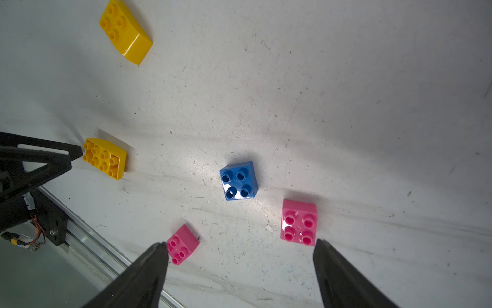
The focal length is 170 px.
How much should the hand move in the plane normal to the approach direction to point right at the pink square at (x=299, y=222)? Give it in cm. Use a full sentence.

The sideways and vertical offset from the gripper's axis to the pink square at (x=299, y=222) is 5.7 cm right and 4.0 cm down.

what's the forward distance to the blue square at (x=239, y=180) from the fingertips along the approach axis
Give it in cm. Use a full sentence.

Along the gripper's pointing direction, the blue square at (x=239, y=180) lies ahead of the fingertips by 7.9 cm.

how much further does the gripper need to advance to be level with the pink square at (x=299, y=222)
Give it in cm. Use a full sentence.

Along the gripper's pointing direction, the pink square at (x=299, y=222) lies ahead of the fingertips by 5.7 cm.

